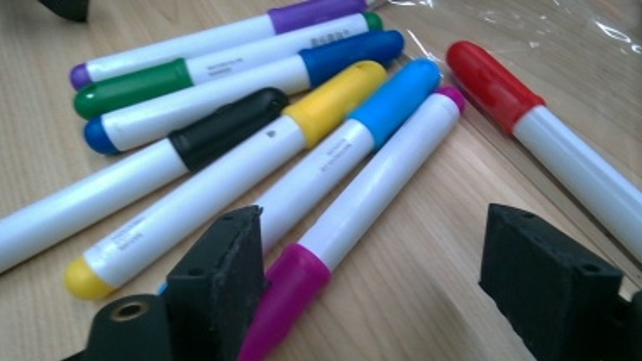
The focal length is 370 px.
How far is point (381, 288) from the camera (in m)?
0.119
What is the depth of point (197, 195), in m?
0.123
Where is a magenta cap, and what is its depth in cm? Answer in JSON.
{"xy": [282, 297], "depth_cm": 10.5}
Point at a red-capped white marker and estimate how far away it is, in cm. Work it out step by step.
Pixel: (568, 160)
Opposite edges: (565, 185), (596, 152)
Size in pixels = √((596 - 565)² + (185 - 152)²) = 45 px
Real size ≈ 1.5 cm
Distance = focal length × real size / size in pixels = 370 × 1.5 / 45 = 12.3 cm
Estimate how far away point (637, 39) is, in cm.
17.5
